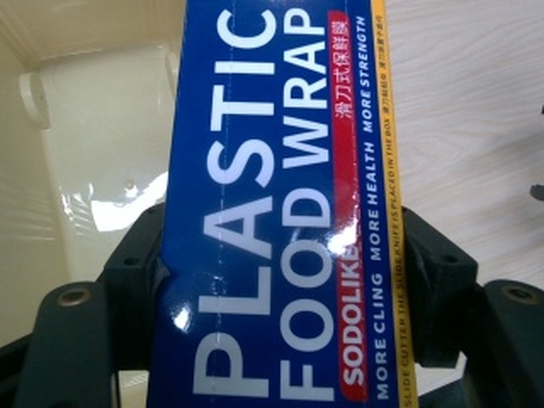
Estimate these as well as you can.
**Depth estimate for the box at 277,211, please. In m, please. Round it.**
0.08

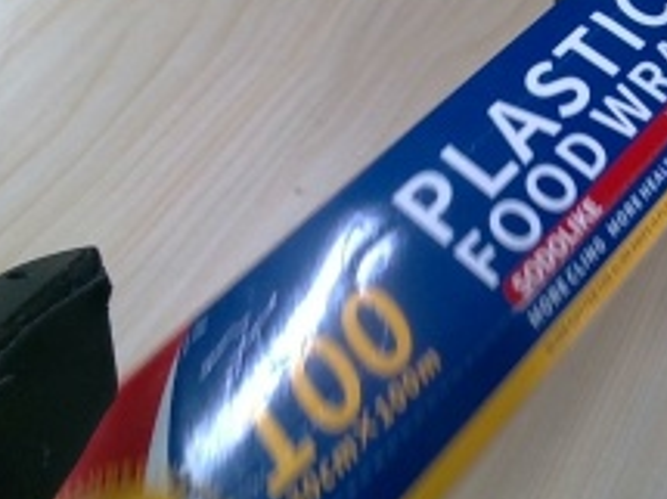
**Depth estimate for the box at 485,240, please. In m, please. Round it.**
0.13

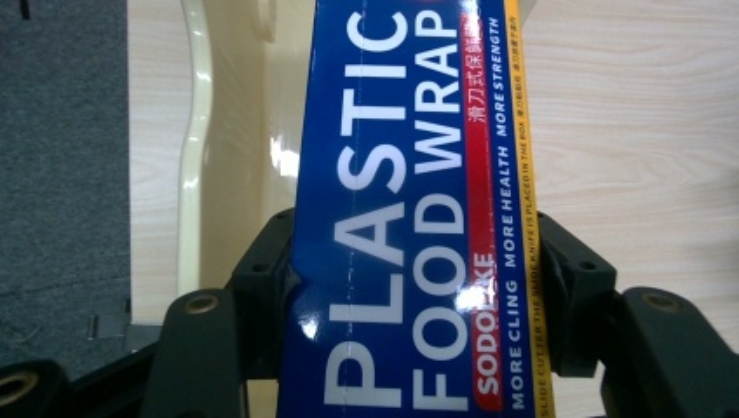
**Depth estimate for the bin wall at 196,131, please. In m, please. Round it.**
0.18

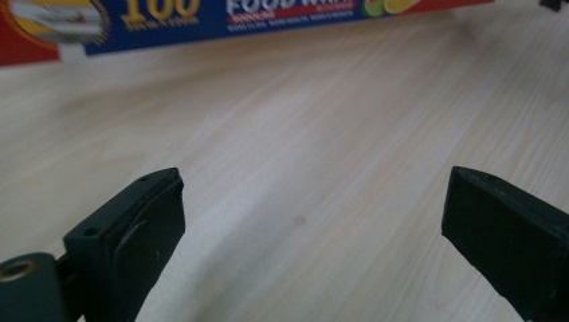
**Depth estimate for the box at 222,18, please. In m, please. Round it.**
0.17

